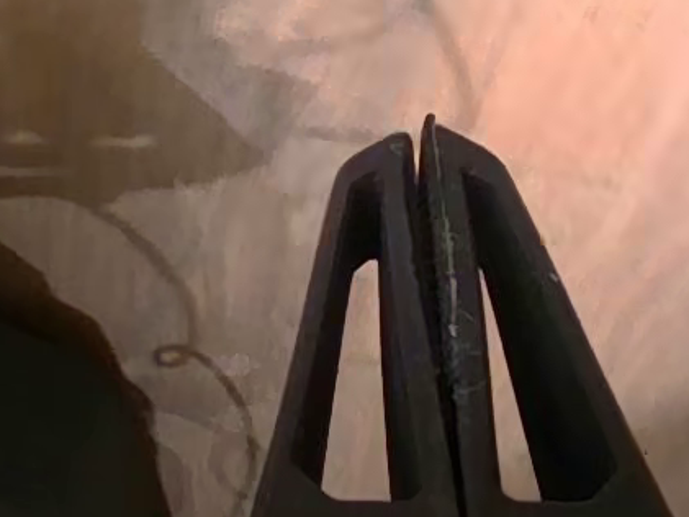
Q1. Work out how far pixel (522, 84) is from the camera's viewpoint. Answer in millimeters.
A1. 474 millimeters

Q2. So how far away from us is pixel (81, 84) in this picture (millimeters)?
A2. 468 millimeters

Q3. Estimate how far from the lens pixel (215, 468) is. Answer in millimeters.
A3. 658 millimeters

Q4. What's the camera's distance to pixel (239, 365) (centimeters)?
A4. 59.6 centimeters

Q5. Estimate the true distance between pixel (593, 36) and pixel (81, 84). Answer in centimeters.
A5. 22.7 centimeters

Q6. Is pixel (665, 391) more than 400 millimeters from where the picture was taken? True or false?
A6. True

